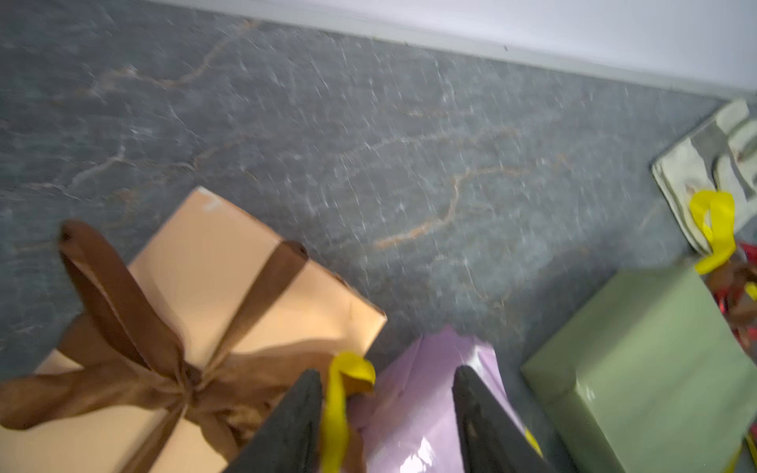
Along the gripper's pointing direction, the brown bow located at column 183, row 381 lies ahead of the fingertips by 2.0 cm.
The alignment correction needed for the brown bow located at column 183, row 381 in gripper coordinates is 9.4 cm left and 2.8 cm down.
